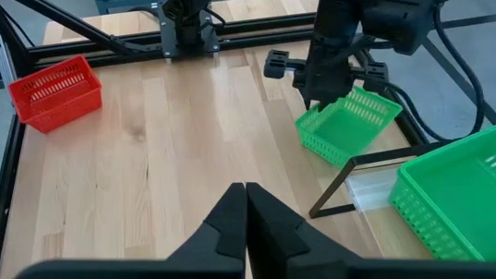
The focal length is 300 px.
Operator: Which half of the picture (right or left) would you mask so that the red basket at x=56, y=94 stays visible?
Robot: right
Operator: To slide the green basket at x=337, y=130 away from the centre of the photo, which side of it should you push on, left or right?
Robot: left
